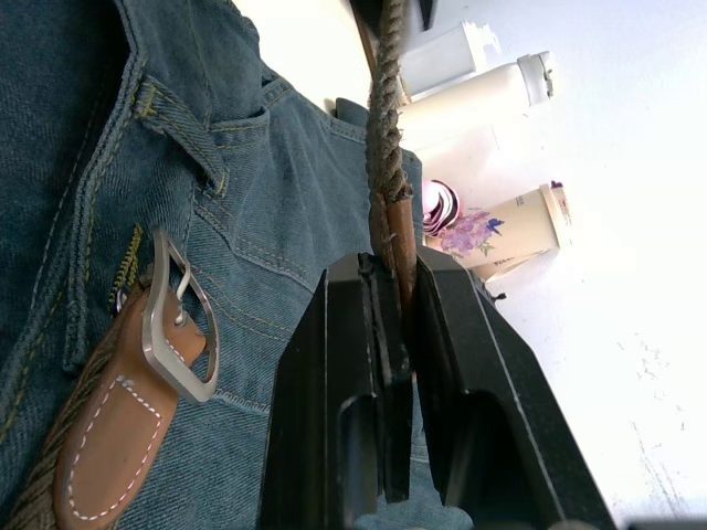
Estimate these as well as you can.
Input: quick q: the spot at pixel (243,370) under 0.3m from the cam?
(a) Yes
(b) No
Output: a
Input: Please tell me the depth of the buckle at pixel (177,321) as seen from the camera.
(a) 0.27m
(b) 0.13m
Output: b
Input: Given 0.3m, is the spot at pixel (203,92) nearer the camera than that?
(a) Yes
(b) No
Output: a
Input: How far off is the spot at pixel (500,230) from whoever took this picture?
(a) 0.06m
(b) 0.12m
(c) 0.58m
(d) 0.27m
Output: c
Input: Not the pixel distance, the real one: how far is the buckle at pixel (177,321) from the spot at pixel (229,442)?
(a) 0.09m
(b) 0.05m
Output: b
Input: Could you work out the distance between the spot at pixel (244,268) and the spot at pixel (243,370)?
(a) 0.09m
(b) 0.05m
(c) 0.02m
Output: b
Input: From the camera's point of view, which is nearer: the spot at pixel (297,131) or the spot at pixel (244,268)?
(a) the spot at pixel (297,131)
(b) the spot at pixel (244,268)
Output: b
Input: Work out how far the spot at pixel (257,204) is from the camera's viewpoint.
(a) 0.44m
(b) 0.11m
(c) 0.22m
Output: c
